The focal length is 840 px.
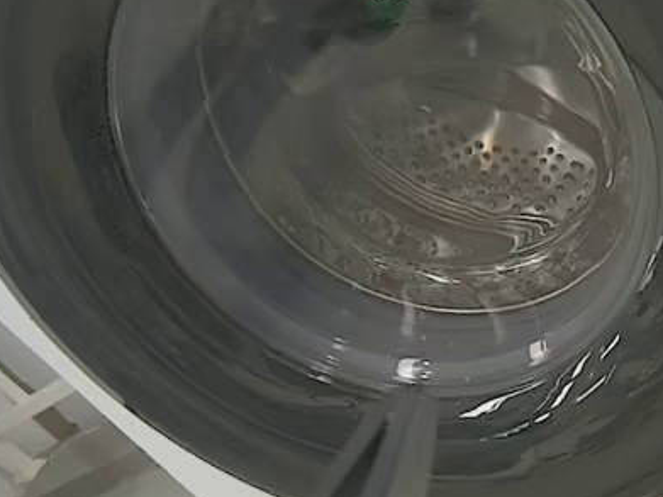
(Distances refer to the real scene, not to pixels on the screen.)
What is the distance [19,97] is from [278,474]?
262 millimetres

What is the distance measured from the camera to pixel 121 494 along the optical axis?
180.6cm

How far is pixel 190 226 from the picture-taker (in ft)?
1.747

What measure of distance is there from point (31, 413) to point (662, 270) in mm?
1725

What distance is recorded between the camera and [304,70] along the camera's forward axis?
0.470 m

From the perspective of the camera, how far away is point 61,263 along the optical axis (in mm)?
525

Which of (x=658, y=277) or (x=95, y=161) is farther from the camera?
(x=95, y=161)

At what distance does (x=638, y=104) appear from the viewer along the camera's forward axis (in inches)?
14.79

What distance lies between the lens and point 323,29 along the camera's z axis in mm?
450

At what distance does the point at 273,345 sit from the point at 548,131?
0.220 meters

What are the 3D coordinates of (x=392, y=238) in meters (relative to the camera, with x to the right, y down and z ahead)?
(0.037, -0.005, 0.516)

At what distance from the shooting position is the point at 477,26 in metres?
0.418

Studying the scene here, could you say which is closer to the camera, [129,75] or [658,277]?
[658,277]

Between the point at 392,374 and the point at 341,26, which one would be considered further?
the point at 392,374

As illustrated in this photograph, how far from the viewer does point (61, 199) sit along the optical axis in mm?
509

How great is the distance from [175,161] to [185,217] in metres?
0.034

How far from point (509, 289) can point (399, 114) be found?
12.3cm

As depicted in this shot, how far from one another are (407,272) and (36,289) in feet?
0.682

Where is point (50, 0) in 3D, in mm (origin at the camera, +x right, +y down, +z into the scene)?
(-129, -117, 448)

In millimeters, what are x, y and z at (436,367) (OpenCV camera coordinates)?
(65, 75, 526)

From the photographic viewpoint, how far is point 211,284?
1.778ft
